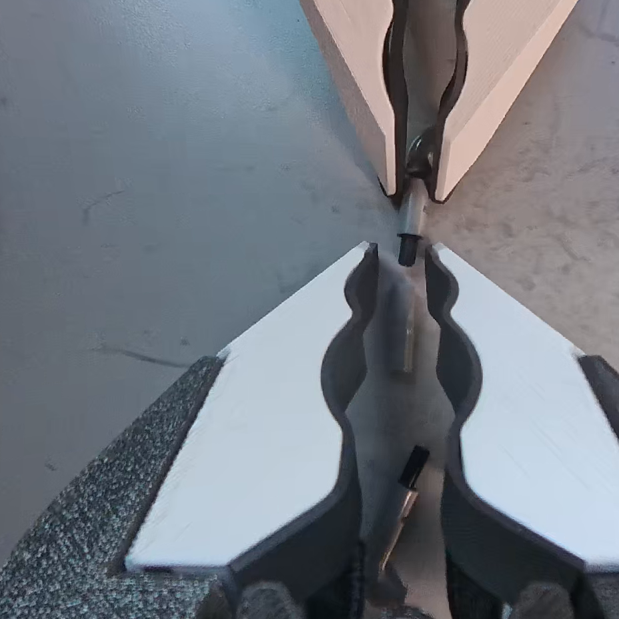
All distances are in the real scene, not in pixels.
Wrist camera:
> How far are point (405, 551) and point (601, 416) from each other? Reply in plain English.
The distance of point (405, 551) from point (601, 416) is about 89 mm.
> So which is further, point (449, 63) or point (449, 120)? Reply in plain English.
Comparing point (449, 63) with point (449, 120), the object at greater depth is point (449, 63).
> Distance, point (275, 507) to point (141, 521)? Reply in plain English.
The real-world distance between point (275, 507) and point (141, 521) is approximately 17 mm.
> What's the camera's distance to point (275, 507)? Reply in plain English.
The estimated depth of point (275, 507) from the camera is 71 mm.
